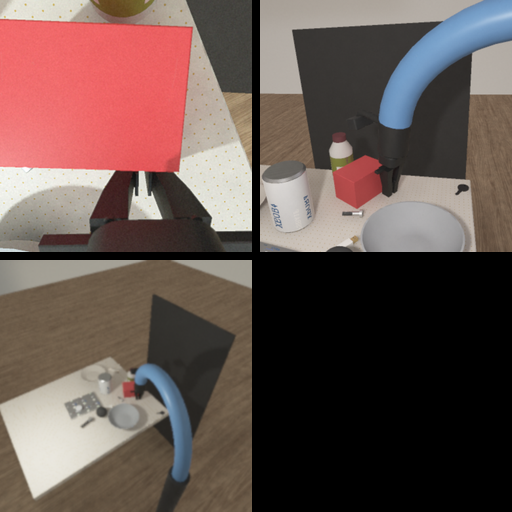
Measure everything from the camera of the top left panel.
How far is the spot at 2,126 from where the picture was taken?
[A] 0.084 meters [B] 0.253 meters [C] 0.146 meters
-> A
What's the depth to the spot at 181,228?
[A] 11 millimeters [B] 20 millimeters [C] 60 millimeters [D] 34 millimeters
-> C
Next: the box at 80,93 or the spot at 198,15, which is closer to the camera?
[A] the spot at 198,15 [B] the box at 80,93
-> B
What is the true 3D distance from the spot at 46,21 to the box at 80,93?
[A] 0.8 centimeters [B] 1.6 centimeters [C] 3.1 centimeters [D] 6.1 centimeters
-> C
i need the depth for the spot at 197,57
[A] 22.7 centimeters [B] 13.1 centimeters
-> B
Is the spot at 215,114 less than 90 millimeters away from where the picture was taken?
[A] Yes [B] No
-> B
